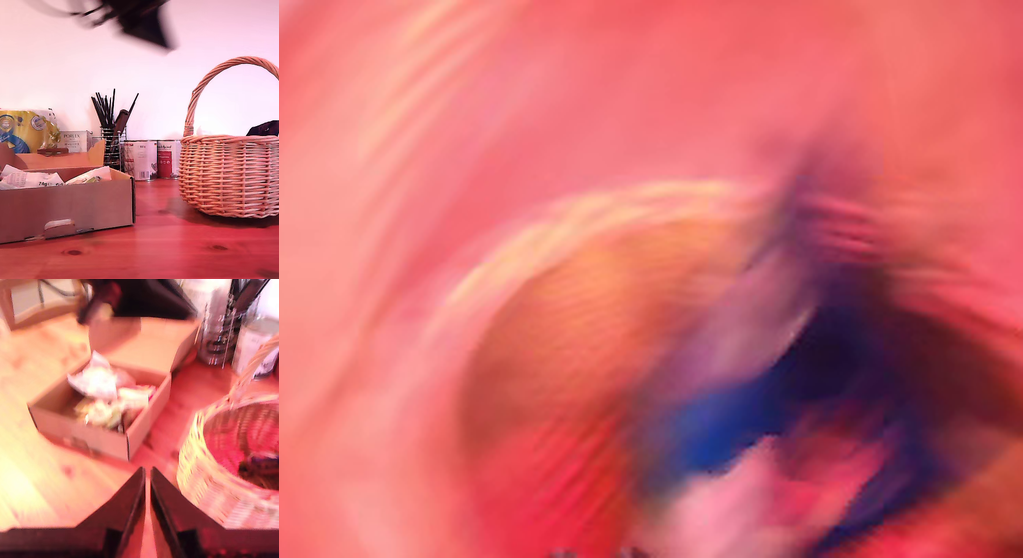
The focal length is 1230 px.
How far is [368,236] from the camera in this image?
56.4cm

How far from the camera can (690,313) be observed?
1.290ft

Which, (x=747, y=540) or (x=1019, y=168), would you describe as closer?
(x=747, y=540)

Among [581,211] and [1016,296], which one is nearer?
[1016,296]

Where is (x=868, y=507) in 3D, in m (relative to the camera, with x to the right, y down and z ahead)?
(0.057, 0.060, 0.329)

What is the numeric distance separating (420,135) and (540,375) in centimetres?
24.0

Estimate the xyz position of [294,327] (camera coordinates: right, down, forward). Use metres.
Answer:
(-0.159, 0.021, 0.539)

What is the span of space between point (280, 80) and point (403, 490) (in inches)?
15.92

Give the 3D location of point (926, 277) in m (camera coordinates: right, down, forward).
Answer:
(0.072, 0.000, 0.333)

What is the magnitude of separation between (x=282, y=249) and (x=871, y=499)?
34.4 cm

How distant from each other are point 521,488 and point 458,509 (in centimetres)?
4.8

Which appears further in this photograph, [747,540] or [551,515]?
[551,515]

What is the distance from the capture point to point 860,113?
535mm

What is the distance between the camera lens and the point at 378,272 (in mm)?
547

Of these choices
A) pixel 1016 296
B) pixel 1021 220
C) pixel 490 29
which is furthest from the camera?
pixel 490 29

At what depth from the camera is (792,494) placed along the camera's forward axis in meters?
0.33

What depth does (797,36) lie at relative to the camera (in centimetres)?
57.6

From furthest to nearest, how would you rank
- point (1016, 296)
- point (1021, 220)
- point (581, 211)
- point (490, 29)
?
1. point (490, 29)
2. point (1021, 220)
3. point (581, 211)
4. point (1016, 296)

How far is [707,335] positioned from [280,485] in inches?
8.23

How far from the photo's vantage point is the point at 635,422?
1.370ft

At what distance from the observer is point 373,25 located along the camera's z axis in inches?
26.41

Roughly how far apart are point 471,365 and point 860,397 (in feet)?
0.37

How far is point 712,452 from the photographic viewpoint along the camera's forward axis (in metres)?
0.34
